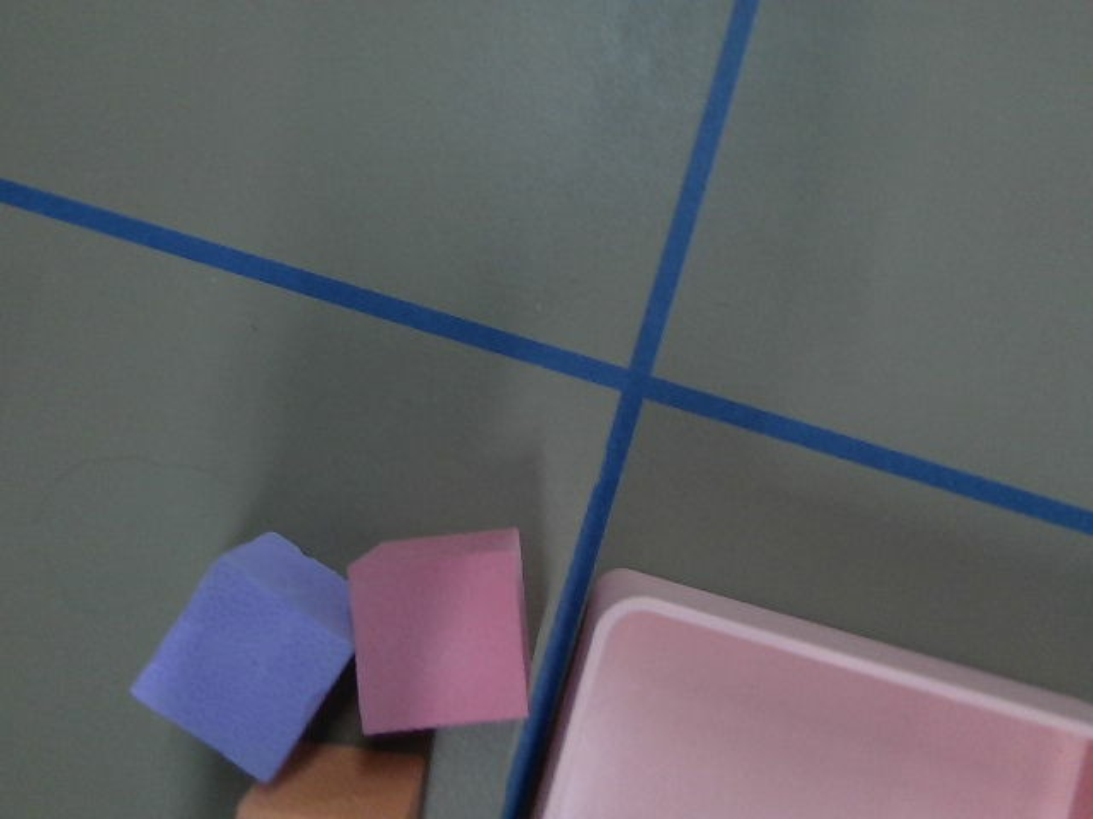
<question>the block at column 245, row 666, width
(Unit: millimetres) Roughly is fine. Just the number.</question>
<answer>58</answer>
